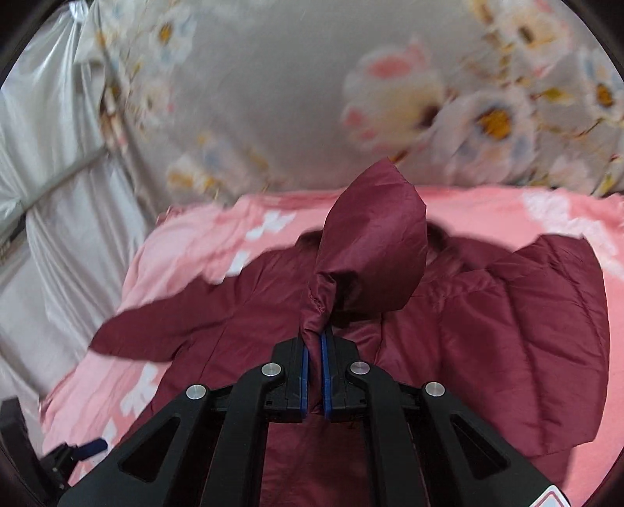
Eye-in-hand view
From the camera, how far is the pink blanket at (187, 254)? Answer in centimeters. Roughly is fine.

That's 50 centimeters.

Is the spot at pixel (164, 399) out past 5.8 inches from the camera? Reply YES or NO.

YES

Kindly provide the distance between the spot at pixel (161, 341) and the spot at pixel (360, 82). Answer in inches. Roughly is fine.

The distance is about 21 inches.

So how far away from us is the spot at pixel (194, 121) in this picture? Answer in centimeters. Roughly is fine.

Roughly 44 centimeters.

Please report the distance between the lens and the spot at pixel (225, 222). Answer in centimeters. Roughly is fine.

The camera is 58 centimeters from the spot at pixel (225, 222).

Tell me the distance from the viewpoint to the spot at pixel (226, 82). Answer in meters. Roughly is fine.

Depth: 0.34 meters.

